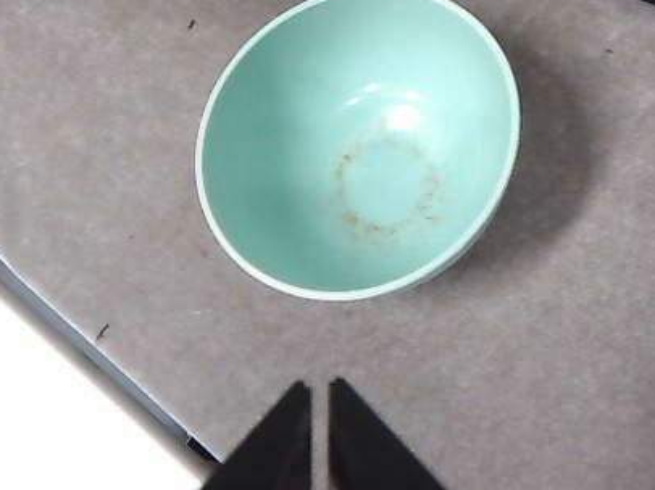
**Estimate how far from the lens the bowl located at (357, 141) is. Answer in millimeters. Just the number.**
313

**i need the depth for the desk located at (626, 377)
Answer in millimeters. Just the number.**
259

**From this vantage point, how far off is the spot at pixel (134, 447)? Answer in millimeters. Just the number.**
316

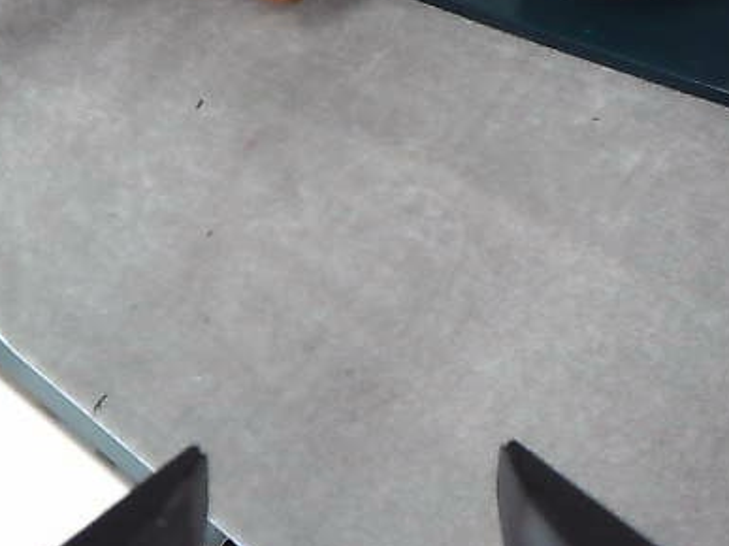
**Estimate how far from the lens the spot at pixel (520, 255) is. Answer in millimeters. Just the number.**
344

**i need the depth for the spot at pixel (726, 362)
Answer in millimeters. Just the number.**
303

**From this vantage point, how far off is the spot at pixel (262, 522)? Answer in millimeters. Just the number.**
335

